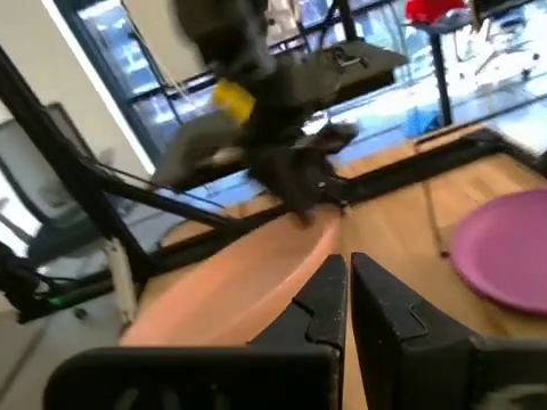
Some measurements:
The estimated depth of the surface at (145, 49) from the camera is 2.98 m.
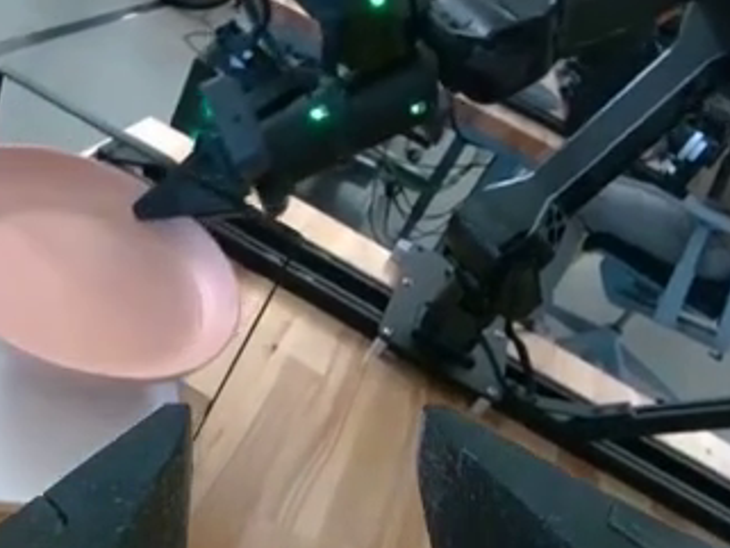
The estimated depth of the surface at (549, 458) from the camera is 0.68 m.
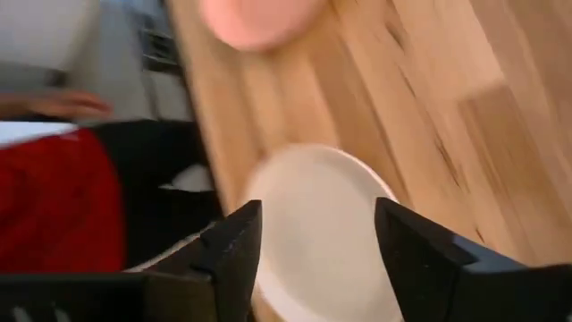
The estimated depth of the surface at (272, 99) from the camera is 0.32 m.
